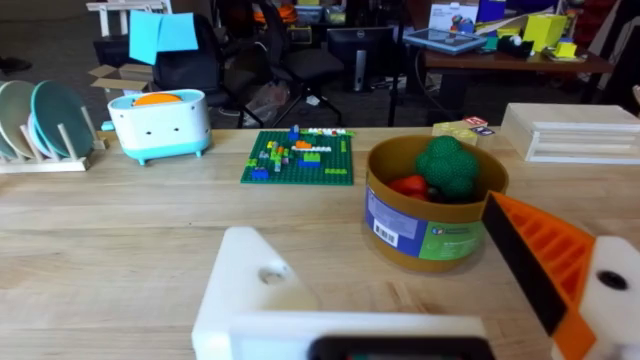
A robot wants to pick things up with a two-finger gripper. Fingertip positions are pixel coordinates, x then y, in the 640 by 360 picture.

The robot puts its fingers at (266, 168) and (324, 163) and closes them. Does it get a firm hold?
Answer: Yes

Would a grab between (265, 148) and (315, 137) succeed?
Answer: No

